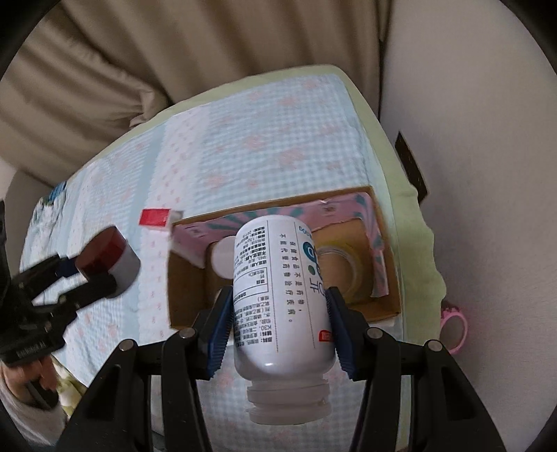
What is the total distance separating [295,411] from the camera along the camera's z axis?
6.3 centimetres

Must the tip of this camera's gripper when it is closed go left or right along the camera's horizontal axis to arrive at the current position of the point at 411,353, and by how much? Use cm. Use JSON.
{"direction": "right", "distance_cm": 5.1}

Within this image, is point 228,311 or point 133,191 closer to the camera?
point 228,311

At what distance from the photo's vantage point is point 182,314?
30.7cm

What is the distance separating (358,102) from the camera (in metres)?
0.445

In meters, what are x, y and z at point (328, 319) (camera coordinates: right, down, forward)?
(0.024, 0.040, 0.095)

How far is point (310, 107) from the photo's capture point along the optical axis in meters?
0.455

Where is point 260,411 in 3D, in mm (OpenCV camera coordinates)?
(-7, 72, 66)

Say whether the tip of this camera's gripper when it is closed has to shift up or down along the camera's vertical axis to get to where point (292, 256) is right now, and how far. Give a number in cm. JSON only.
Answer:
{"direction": "up", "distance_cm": 2.6}

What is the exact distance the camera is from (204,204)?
0.444 m

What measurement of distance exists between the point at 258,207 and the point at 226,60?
0.630m

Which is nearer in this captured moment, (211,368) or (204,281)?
(211,368)

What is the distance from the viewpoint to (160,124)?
1.982ft

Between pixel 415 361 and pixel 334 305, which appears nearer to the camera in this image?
pixel 415 361

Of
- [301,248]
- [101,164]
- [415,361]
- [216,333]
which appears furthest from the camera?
[101,164]

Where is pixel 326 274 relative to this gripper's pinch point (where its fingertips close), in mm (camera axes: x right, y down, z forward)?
(79, 27, 209)

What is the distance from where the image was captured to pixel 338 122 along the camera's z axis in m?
0.424

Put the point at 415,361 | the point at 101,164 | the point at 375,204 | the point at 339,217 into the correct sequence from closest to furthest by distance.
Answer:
the point at 415,361, the point at 375,204, the point at 339,217, the point at 101,164

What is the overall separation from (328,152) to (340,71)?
371 mm

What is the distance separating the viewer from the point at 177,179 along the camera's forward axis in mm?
492

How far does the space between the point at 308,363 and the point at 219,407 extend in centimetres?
37.3

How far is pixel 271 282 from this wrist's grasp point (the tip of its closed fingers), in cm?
3.7

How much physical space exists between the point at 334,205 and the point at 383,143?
24.9cm

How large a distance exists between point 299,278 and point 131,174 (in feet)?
2.323

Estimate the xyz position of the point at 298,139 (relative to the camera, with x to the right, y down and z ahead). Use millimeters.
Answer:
(46, -210, 433)

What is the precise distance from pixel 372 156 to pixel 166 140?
0.583 m

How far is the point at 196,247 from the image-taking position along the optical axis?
0.372m
